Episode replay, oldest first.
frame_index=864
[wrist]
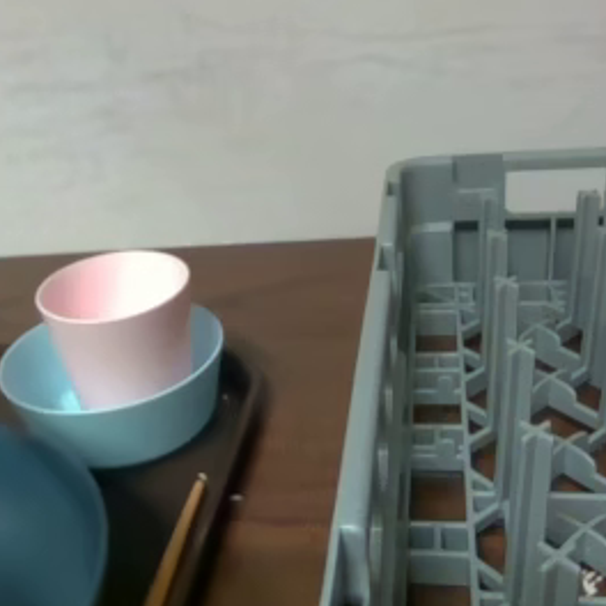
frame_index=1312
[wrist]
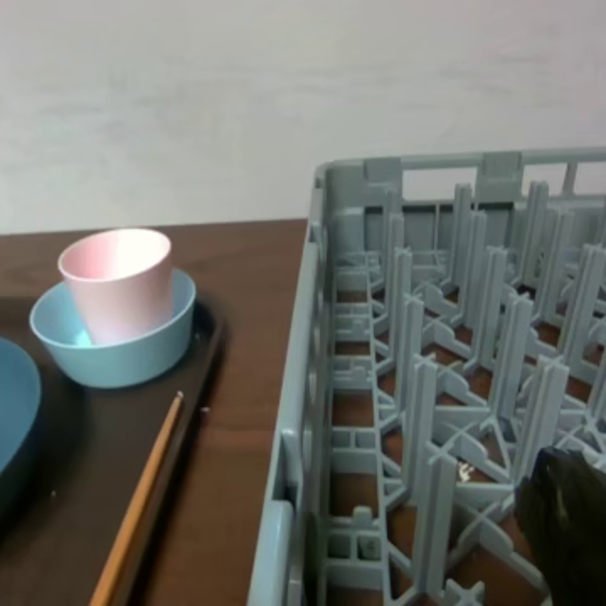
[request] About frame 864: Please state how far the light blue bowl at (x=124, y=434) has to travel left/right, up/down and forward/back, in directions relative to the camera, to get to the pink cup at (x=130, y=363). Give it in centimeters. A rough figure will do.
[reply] 0 to the right / 3 up / 1 back
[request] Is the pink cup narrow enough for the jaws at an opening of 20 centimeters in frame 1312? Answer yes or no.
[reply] Yes
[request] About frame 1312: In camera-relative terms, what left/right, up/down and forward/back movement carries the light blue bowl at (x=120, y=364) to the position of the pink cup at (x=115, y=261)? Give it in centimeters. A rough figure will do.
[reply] 1 to the left / 7 up / 3 forward
